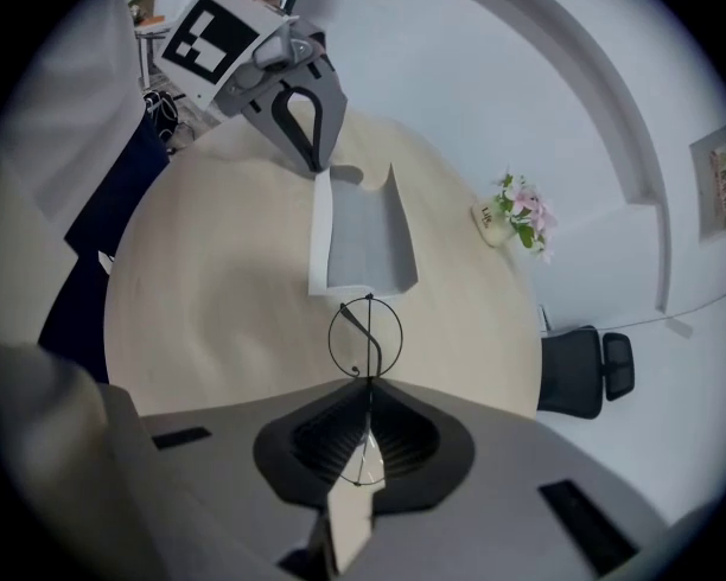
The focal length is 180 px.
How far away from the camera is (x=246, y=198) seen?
6.04 inches

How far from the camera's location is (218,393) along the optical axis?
10.5 cm

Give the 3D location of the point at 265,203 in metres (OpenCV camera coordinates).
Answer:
(-0.101, -0.090, 0.162)

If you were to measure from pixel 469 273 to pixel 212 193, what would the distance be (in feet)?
1.27

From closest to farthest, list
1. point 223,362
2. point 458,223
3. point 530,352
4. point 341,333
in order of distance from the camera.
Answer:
1. point 223,362
2. point 341,333
3. point 458,223
4. point 530,352

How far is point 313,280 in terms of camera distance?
0.15 m

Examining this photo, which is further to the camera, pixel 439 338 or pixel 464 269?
pixel 464 269

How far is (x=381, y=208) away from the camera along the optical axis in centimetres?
23.0

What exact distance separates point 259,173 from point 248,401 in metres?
0.23

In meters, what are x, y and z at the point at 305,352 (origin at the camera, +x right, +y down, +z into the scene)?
(-0.049, 0.053, 0.145)

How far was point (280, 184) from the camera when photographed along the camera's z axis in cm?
17.5

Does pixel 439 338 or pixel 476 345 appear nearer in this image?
pixel 439 338

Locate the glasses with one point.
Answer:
(365, 334)

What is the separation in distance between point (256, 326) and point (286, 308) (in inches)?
1.13

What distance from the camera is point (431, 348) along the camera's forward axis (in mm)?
208

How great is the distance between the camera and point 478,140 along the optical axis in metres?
0.55

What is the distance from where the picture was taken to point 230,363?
0.12 m

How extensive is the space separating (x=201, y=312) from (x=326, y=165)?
195mm
